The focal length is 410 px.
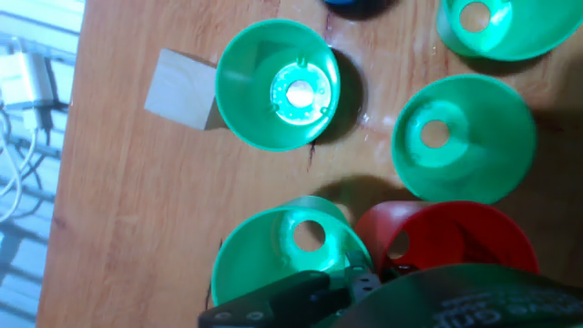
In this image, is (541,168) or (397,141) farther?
(541,168)

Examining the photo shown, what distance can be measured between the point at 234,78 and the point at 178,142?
0.380 feet

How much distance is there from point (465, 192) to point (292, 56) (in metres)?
0.159

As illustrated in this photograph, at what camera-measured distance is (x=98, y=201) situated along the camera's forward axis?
1.273 ft

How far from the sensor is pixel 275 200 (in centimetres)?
35.6

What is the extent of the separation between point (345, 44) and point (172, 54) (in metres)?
0.131

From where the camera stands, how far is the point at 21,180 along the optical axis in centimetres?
40.2

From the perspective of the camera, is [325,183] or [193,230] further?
[193,230]

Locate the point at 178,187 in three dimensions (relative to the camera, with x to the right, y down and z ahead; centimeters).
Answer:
(-10.6, 1.9, 37.1)

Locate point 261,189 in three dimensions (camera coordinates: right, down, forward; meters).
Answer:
(-0.031, 0.021, 0.357)

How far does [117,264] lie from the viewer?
39.7 centimetres

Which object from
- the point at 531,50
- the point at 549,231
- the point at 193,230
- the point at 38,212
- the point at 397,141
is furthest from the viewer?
the point at 38,212

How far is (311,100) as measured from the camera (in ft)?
1.094

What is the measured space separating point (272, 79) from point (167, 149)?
0.115m

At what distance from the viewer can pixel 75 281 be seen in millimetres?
409

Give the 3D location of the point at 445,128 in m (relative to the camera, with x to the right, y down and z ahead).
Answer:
(0.115, -0.029, 0.319)

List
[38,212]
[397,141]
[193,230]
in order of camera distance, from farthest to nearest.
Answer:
[38,212] → [193,230] → [397,141]

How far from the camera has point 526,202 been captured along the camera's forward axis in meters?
0.319

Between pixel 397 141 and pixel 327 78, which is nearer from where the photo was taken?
pixel 397 141

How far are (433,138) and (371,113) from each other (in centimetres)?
5.2

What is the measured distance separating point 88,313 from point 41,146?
171 mm

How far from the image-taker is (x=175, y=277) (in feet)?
1.273

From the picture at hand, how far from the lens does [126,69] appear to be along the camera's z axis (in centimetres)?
36.0
